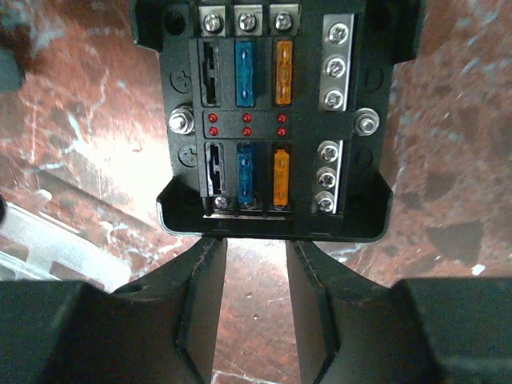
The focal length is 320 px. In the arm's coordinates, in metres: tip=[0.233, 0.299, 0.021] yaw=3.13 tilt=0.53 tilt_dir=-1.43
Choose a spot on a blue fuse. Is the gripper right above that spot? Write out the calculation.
Blue fuse: pixel (244, 64)
Where the gripper would land: (248, 225)
Gap right in the picture ≈ 0.004 m
Gap up in the picture ≈ 0.073 m
Picture right, in the arm's axes = (cos(yaw), sin(yaw)) = (cos(3.13), sin(3.13)) = (-1.000, 0.012)
Picture up, in the arm's axes = (-sin(yaw), cos(yaw)) = (-0.012, -1.000)
Move = gap right * picture right + gap up * picture up = 0.004 * (-1.000, 0.012) + 0.073 * (-0.012, -1.000) = (-0.005, -0.073) m
New position = tip + move = (0.233, 0.299) + (-0.005, -0.073) = (0.228, 0.226) m
Distance to move = sqrt((-0.005)^2 + (-0.073)^2) = 0.073 m
Lined up (within 0.02 m)? 0.073 >= 0.02, so no
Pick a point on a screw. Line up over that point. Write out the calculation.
Screw: pixel (338, 32)
Where the gripper would land: (248, 225)
Gap right in the picture ≈ 0.032 m
Gap up in the picture ≈ 0.081 m
Picture right, in the arm's axes = (cos(yaw), sin(yaw)) = (cos(3.13), sin(3.13)) = (-1.000, 0.012)
Picture up, in the arm's axes = (-sin(yaw), cos(yaw)) = (-0.012, -1.000)
Move = gap right * picture right + gap up * picture up = 0.032 * (-1.000, 0.012) + 0.081 * (-0.012, -1.000) = (-0.033, -0.081) m
New position = tip + move = (0.233, 0.299) + (-0.033, -0.081) = (0.200, 0.218) m
Distance to move = sqrt((-0.033)^2 + (-0.081)^2) = 0.087 m
Lined up before the move (within 0.02 m)? 0.087 >= 0.02, so no
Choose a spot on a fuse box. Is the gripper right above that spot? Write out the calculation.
Fuse box: pixel (276, 87)
Where the gripper would land: (248, 225)
Gap right in the picture ≈ 0.013 m
Gap up in the picture ≈ 0.066 m
Picture right, in the arm's axes = (cos(yaw), sin(yaw)) = (cos(3.13), sin(3.13)) = (-1.000, 0.012)
Picture up, in the arm's axes = (-sin(yaw), cos(yaw)) = (-0.012, -1.000)
Move = gap right * picture right + gap up * picture up = 0.013 * (-1.000, 0.012) + 0.066 * (-0.012, -1.000) = (-0.014, -0.066) m
New position = tip + move = (0.233, 0.299) + (-0.014, -0.066) = (0.219, 0.233) m
Distance to move = sqrt((-0.014)^2 + (-0.066)^2) = 0.067 m
Lined up (within 0.02 m)? 0.067 >= 0.02, so no
